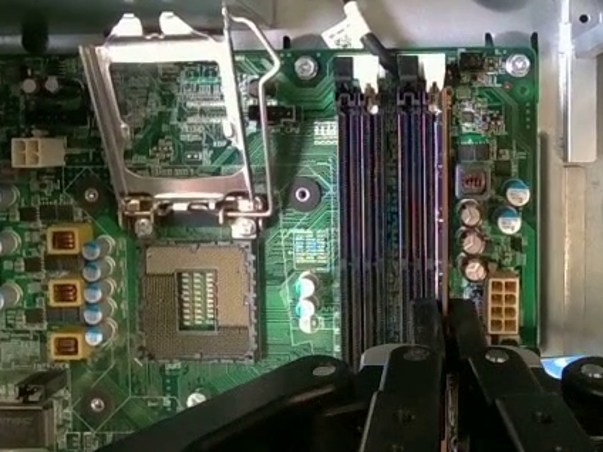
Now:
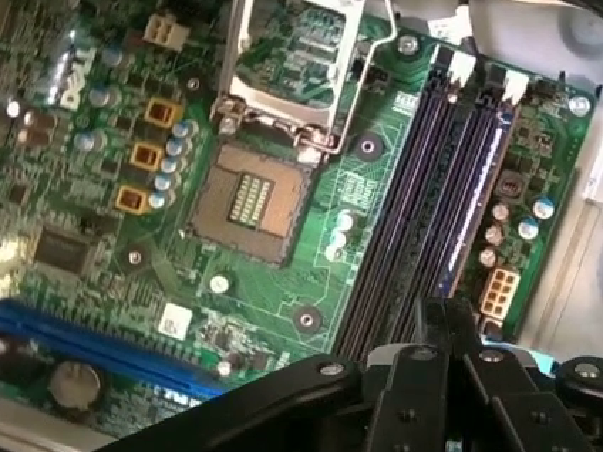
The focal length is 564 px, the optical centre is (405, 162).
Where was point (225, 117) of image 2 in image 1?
[138, 218]
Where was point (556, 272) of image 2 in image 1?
[562, 254]
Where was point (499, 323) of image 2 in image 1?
[516, 336]
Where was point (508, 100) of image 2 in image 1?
[432, 88]
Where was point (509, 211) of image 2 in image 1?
[481, 210]
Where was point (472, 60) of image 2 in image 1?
[377, 59]
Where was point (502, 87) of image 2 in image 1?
[420, 77]
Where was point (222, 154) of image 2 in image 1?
[149, 260]
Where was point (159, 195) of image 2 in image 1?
[95, 330]
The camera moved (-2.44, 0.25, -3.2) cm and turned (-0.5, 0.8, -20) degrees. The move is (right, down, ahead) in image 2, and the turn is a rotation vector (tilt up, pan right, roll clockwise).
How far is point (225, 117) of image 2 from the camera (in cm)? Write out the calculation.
Same point in image 1: (138, 218)
Lens distortion: small
Corrected for the turn = (138, 218) rotated by (0.5, -0.8, 20) degrees = (126, 117)
Disparity in x = 126 - 225 = -99 px
Pixels from centre = 126 - 405 = -279 px
Depth = (focal length · move right - pixels from centre · move ahead) / disparity = (564 · (-2.44) - (-279) · (-3.2)) / (-99) = (-1376.16 - 892.8) / (-99) = -2268.96 / (-99) = 22.9 cm
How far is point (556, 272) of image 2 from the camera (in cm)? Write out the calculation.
Same point in image 1: (562, 254)
Lens distortion: small
Corrected for the turn = (562, 254) rotated by (0.5, -0.8, 20) degrees = (514, 295)
Disparity in x = 514 - 556 = -42 px
Pixels from centre = 514 - 405 = 109 px
Depth = (focal length · move right - pixels from centre · move ahead) / disparity = (564 · (-2.44) - 109 · (-3.2)) / (-42) = (-1376.16 - (-348.8)) / (-42) = -1027.36 / (-42) = 24.5 cm
